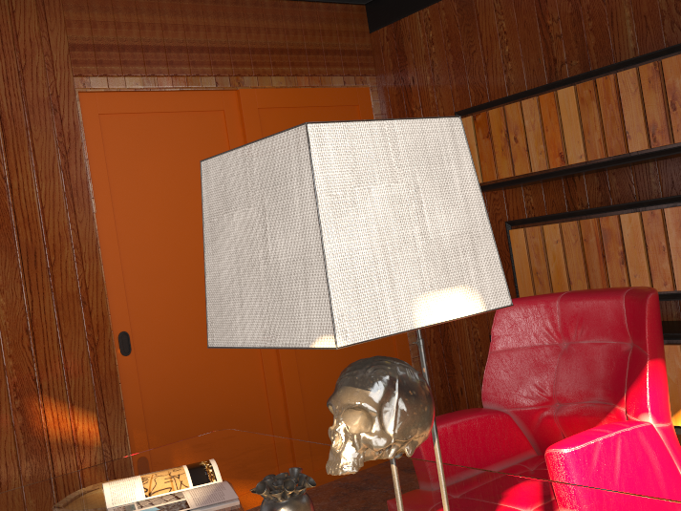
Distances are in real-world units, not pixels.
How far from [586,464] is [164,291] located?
2.39m

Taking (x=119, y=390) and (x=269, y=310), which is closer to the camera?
(x=269, y=310)

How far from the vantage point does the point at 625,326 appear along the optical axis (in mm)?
2509

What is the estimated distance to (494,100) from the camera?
12.4 feet

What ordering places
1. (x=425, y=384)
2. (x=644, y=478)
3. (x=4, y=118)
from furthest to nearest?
(x=4, y=118), (x=644, y=478), (x=425, y=384)

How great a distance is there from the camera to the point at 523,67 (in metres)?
4.00

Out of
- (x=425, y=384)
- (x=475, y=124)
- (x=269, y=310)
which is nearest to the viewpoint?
(x=269, y=310)

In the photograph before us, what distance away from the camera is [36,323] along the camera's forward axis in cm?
352

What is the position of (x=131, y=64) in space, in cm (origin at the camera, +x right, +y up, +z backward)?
(-97, 88, -388)

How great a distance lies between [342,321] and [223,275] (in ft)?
0.85

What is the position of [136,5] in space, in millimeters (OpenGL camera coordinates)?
(-959, 1174, -3925)

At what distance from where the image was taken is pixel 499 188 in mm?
3863

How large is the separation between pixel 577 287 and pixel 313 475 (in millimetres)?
1757

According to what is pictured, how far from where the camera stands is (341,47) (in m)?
4.66

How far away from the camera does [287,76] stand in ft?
14.6

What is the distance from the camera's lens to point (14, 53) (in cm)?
356

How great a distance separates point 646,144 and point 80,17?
246cm

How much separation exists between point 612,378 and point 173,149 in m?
2.36

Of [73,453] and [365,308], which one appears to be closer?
[365,308]

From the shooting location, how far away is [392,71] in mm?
4697

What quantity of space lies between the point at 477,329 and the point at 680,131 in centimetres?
167

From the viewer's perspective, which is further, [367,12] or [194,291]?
[367,12]

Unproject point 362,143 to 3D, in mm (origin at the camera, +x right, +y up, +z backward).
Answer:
(28, 142, -1076)
